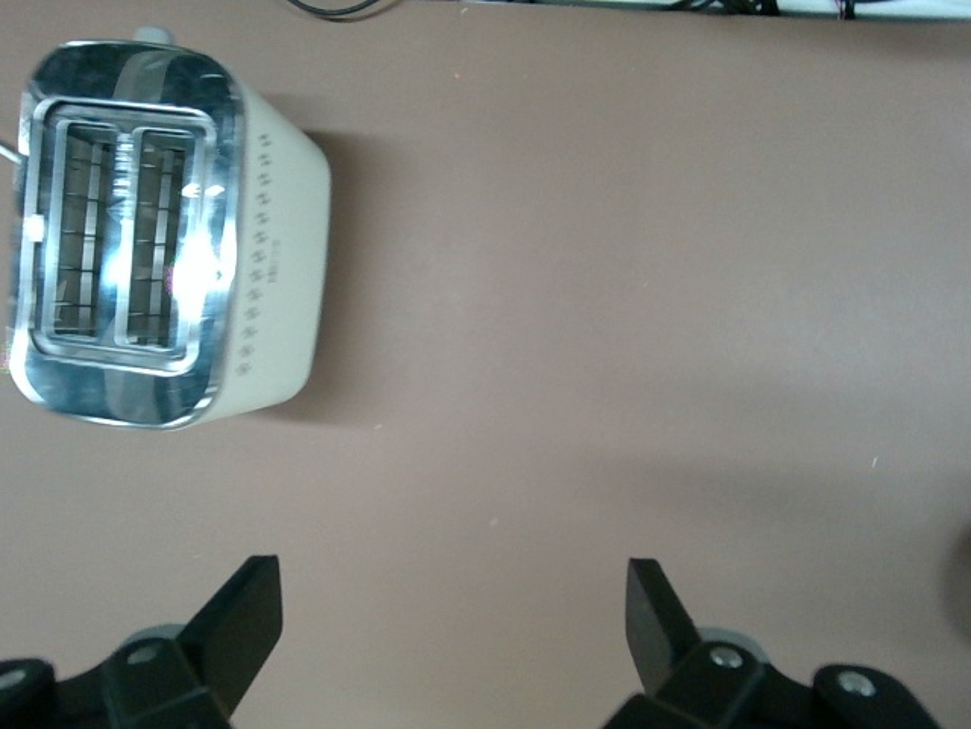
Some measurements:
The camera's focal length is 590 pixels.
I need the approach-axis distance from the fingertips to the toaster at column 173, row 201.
Approx. 26.1 cm
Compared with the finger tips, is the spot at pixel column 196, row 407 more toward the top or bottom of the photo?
Top
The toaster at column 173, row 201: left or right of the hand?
Left
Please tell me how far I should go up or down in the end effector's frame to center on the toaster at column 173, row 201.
15.9 cm up
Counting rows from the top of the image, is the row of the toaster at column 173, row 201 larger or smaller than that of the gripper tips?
Smaller
